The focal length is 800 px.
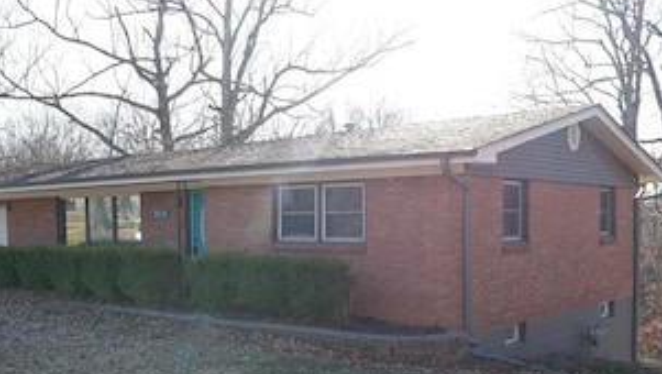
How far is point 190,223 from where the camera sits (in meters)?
15.4

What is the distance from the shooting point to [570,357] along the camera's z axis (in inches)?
555

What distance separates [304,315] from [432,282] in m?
2.00

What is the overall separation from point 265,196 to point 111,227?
4.74 meters

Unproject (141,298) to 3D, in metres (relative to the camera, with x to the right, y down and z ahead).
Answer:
(-3.50, 2.05, 14.43)

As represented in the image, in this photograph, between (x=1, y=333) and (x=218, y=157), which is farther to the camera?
(x=218, y=157)

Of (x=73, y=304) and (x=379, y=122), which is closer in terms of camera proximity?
(x=73, y=304)

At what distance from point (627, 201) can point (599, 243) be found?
1.77 m

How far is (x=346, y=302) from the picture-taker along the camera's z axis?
12140 mm

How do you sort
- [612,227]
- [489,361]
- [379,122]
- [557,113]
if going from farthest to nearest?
[379,122] → [612,227] → [557,113] → [489,361]

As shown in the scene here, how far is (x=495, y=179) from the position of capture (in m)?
12.6

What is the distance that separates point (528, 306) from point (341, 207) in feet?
11.6

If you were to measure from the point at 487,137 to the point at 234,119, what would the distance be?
64.7 ft

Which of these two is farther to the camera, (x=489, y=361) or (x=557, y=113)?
(x=557, y=113)

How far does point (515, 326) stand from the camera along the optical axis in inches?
524

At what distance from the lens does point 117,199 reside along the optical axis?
16.9 meters

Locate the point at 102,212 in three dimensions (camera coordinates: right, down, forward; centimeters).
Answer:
(-502, 55, 1715)

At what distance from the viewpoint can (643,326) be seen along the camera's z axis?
83.6 feet

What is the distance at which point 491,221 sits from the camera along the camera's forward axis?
40.9ft

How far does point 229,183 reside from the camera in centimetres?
1444

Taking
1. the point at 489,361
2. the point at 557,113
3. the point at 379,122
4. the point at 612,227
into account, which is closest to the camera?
the point at 489,361

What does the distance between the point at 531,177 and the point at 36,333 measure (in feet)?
27.4

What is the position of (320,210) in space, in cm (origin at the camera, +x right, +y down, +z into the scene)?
(-20, 39, 1328)
